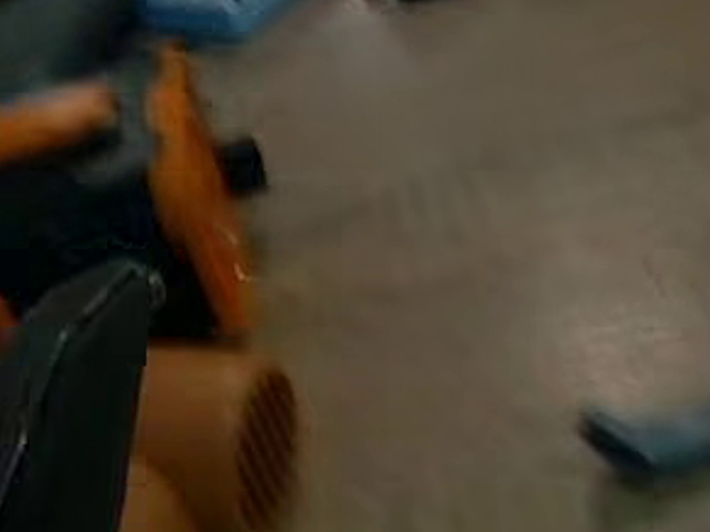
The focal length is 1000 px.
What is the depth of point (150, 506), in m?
0.199
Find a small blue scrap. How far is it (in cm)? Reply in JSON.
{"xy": [664, 438], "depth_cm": 21.6}
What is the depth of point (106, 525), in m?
0.090
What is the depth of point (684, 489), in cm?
20.8
